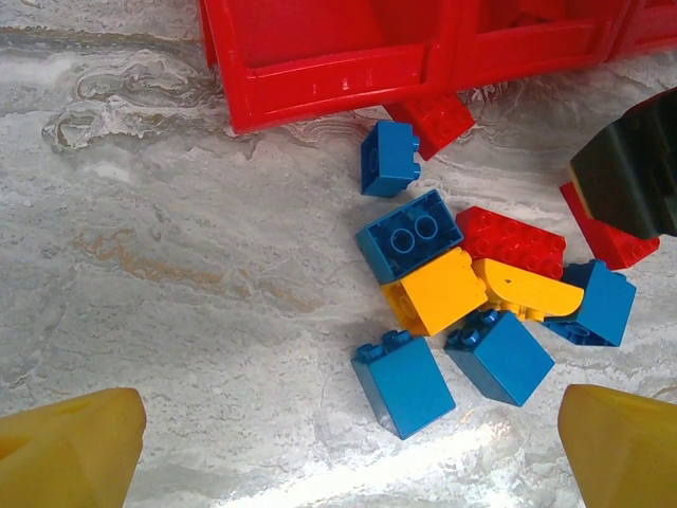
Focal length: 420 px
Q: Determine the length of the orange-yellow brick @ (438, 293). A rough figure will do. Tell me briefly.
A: Approximately 0.05 m.
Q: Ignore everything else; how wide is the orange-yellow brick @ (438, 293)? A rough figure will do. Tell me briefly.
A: roughly 0.03 m
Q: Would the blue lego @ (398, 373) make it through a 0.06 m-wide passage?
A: yes
